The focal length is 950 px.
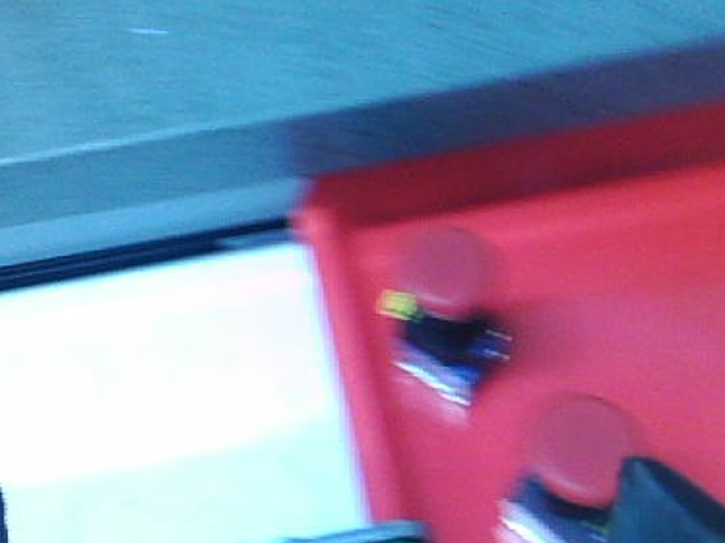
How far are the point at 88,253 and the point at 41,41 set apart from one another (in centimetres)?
10.4

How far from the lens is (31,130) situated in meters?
0.38

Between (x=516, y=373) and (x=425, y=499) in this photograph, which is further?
(x=516, y=373)

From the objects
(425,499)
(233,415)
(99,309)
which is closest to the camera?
(425,499)

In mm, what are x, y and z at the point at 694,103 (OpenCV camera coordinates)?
(141, -71, 421)

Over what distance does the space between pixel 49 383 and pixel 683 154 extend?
0.31m

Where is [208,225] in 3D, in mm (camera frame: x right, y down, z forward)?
(-74, -22, 456)

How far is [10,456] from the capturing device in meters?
0.41

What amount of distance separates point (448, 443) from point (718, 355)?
0.398 feet

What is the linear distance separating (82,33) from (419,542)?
0.26 m

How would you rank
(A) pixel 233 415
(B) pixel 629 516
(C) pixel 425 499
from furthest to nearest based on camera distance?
1. (A) pixel 233 415
2. (C) pixel 425 499
3. (B) pixel 629 516

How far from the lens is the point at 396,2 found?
1.357 ft

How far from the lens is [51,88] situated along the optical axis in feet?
1.30

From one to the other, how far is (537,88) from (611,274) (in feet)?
0.32

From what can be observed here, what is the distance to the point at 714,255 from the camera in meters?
0.45

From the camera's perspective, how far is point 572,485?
1.023 ft

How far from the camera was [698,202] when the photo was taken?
0.46 meters

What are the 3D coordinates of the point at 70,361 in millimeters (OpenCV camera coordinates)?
(-134, 41, 431)

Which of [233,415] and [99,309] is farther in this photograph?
[99,309]

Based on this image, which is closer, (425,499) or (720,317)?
(425,499)

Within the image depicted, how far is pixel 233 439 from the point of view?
408 millimetres

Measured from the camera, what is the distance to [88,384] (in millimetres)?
424

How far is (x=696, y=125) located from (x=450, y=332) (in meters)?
0.16
